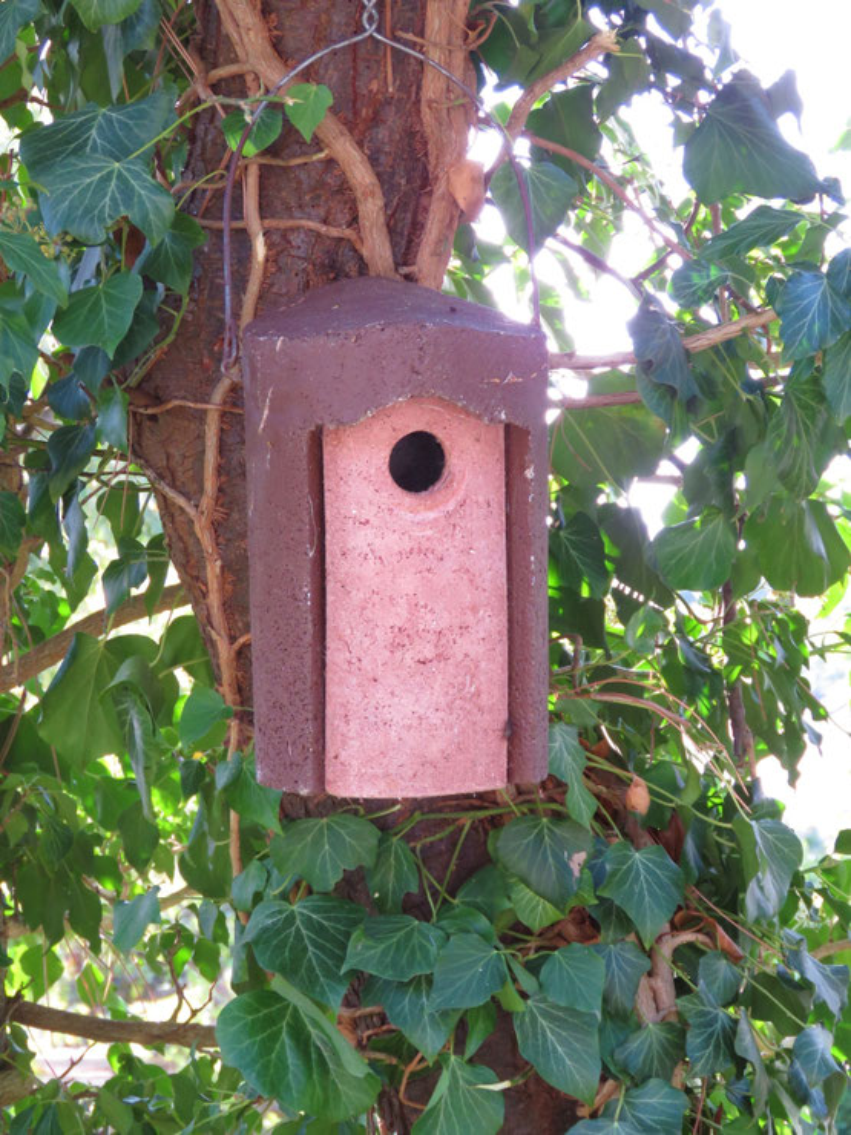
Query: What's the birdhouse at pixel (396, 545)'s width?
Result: The true width of the birdhouse at pixel (396, 545) is 15.5 centimetres.
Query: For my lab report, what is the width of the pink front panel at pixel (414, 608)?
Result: The span of the pink front panel at pixel (414, 608) from edge to edge is 9.4 centimetres.
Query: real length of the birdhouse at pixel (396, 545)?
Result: The actual length of the birdhouse at pixel (396, 545) is close to 26.9 centimetres.
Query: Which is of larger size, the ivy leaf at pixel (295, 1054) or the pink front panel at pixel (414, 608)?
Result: For the ivy leaf at pixel (295, 1054) versus the pink front panel at pixel (414, 608), the larger object is the pink front panel.
